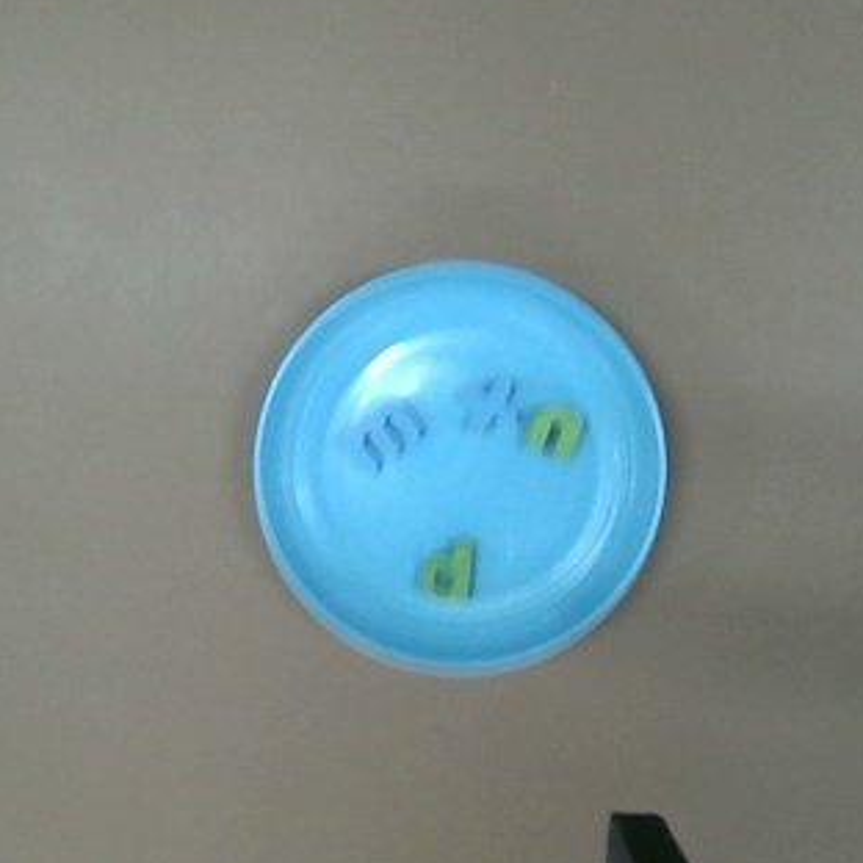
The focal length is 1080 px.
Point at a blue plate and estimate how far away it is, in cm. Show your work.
Position in the image: (463, 455)
Edges: (255, 468), (665, 468)
Apparent size = 665 - 255 = 410 px
Physical size ≈ 19.8 cm
Depth = focal length * physical size / apparent size = 1080 * 19.8 / 410 = 52.2 cm
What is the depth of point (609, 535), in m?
0.526
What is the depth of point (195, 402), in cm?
55.6
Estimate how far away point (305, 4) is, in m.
0.524
